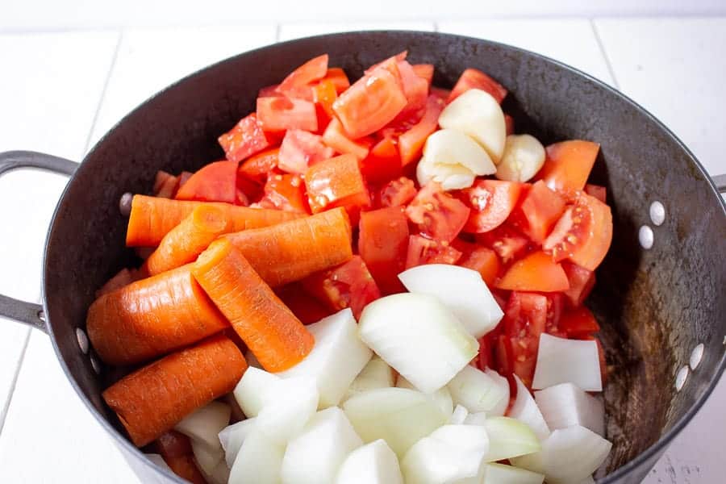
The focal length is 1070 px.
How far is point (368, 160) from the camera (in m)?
0.493
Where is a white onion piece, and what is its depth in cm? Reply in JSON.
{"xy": [418, 338], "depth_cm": 42.7}
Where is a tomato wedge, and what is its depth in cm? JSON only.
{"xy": [582, 233], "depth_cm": 48.6}
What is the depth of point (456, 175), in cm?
48.0
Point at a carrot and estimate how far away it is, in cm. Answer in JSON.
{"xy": [176, 211], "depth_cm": 47.1}
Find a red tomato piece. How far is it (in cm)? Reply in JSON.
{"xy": [384, 246], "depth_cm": 47.2}
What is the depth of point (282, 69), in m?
0.523
